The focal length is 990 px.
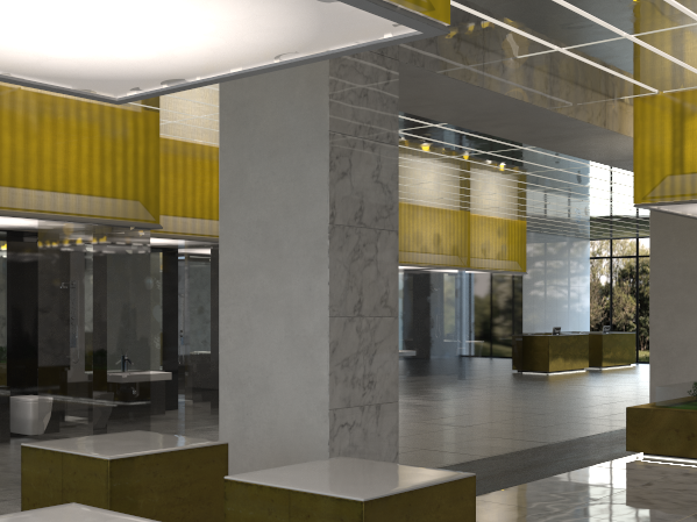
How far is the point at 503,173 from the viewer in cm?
2617

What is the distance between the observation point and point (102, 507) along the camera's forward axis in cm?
827

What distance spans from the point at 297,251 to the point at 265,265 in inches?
18.6

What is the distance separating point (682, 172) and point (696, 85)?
1337 mm

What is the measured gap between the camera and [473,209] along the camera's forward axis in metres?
35.2

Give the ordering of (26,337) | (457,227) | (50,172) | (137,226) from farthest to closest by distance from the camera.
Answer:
1. (457,227)
2. (26,337)
3. (137,226)
4. (50,172)

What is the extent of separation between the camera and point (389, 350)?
11.7 m

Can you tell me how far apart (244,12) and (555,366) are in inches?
1419

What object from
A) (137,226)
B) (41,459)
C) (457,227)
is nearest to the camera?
(41,459)

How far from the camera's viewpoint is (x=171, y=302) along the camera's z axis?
23.7 m

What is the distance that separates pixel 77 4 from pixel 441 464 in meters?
11.9

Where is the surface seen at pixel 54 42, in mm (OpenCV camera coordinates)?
(-1881, -1411, 6248)

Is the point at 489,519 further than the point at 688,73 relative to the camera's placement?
No

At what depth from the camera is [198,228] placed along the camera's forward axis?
20.2 meters

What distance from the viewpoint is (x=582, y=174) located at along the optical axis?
26832 mm

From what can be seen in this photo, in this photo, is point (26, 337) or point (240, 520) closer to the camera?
point (240, 520)

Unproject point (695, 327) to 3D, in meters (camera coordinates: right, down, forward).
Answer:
(7.19, 1.44, 22.39)

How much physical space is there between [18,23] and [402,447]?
13.3 m

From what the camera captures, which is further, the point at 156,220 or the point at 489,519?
the point at 156,220

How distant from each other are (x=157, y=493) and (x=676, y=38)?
29.7 feet

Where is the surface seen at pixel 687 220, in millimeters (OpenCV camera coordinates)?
(7052, -823, 22599)

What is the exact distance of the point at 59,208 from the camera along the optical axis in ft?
50.5

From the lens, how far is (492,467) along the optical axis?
15.8 meters
